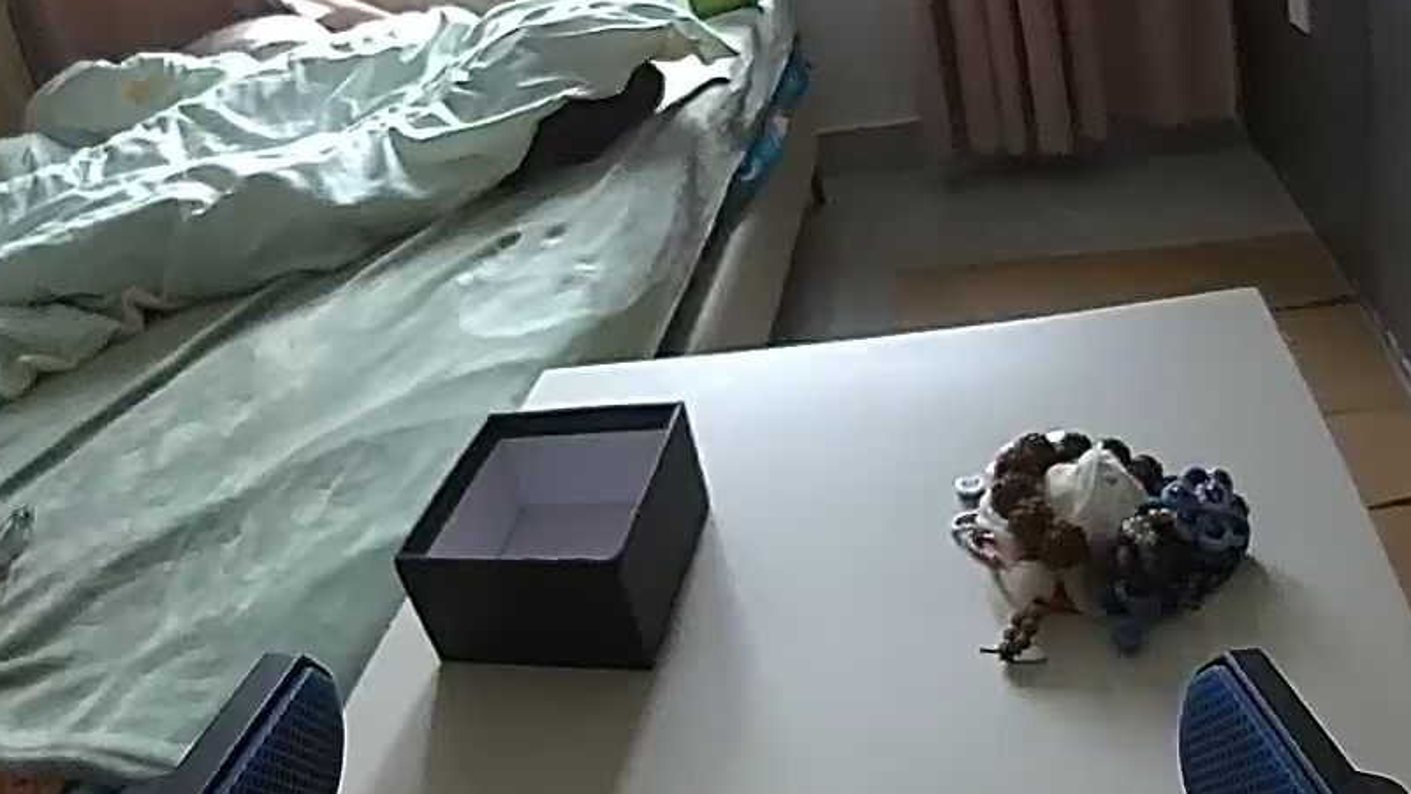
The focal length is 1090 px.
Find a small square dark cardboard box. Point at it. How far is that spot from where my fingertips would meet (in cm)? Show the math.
Where the fingertips would meet: pixel (763, 664), depth ≈ 12.9 cm
Small square dark cardboard box: pixel (579, 483), depth ≈ 51.9 cm
Ahead = object depth - fingertip depth = 51.9 - 12.9 = 39.0 cm
Right of the fingertips ≈ -8.5 cm
Down from the fingertips ≈ 2.0 cm
Distance = √(ahead² + right² + down²) = √(39.0² + (-8.5)² + 2.0²) = 40.0 cm
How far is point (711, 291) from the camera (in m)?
1.17
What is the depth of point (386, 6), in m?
2.10
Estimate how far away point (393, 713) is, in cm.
43.1
